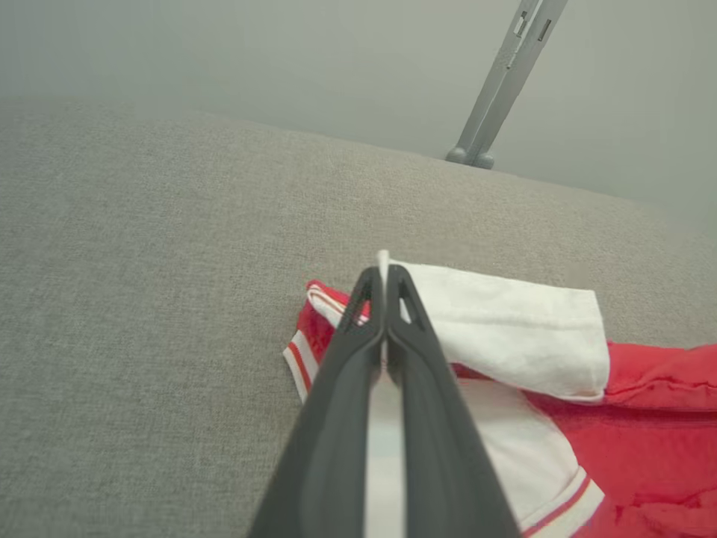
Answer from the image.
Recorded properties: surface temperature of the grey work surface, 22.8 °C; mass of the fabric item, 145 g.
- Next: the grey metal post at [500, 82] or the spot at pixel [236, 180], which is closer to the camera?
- The spot at pixel [236, 180]
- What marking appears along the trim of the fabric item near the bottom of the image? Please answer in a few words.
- Red and white stripes
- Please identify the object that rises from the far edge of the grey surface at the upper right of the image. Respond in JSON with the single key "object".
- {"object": "grey metal post"}
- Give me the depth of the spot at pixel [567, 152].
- 0.756 meters
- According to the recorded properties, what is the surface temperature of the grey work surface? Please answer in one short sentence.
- The surface temperature of the grey work surface is 22.8 °C.
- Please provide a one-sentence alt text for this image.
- A dark gripper reaches towards a crumpled red and white garment lying on a grey surface.
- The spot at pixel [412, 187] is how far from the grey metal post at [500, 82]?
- 0.446 meters
